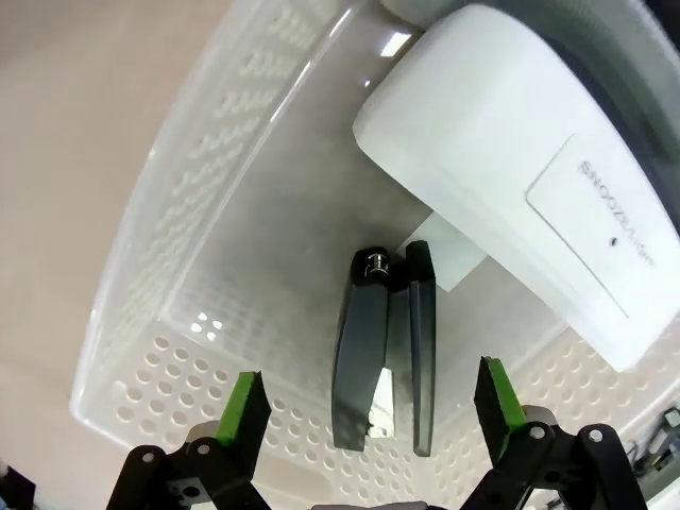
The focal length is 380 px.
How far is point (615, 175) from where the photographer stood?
0.111 meters

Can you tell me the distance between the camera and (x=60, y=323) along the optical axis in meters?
0.193

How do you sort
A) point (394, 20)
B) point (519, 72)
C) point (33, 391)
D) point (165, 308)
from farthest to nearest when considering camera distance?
point (33, 391)
point (165, 308)
point (394, 20)
point (519, 72)

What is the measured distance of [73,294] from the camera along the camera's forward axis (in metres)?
0.183

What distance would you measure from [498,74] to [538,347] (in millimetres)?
163

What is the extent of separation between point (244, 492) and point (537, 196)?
0.403ft

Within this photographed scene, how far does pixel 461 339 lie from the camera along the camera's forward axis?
199mm

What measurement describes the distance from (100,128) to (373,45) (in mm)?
125

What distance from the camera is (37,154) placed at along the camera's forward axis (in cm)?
14.2

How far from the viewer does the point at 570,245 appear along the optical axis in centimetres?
12.2

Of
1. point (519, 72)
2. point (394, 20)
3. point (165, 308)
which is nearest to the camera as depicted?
point (519, 72)

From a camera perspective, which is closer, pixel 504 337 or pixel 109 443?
pixel 504 337

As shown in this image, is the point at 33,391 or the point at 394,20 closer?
the point at 394,20

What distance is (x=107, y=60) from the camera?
0.125 metres

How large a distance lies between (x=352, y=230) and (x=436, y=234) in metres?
0.038

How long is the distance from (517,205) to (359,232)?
0.074 m

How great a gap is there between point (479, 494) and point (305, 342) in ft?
0.444

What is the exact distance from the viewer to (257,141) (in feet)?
0.485

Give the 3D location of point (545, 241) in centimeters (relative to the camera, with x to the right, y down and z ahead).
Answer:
(6.9, -1.2, 12.2)

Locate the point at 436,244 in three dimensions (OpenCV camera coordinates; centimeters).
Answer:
(4.0, -1.4, 17.2)

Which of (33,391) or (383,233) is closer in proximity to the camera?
(383,233)

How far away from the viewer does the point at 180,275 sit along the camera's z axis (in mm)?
175

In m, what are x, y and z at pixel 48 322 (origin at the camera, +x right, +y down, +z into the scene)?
(-0.193, 0.030, 0.193)
